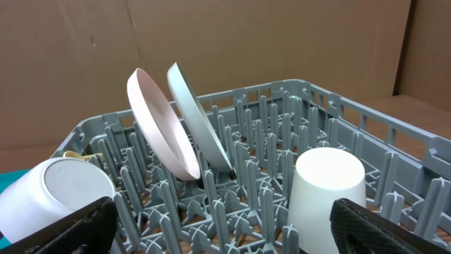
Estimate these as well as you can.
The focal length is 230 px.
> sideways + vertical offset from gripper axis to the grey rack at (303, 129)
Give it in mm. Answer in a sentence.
Move 120 mm to the right and 78 mm down.
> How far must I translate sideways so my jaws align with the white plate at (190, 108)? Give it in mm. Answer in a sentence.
I'd say 39 mm to the left.
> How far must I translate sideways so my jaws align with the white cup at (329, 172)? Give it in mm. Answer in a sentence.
I'd say 92 mm to the right.
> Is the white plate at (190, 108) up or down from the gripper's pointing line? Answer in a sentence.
You'd move down.
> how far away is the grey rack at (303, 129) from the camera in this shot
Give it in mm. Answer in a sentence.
It's about 348 mm away.
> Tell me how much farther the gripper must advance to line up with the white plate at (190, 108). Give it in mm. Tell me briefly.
About 180 mm.
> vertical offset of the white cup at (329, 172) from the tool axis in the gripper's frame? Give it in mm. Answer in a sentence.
The gripper should go 48 mm down.
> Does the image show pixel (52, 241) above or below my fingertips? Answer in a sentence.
In the image, pixel (52, 241) is below the fingertips.
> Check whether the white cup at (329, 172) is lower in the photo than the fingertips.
No.
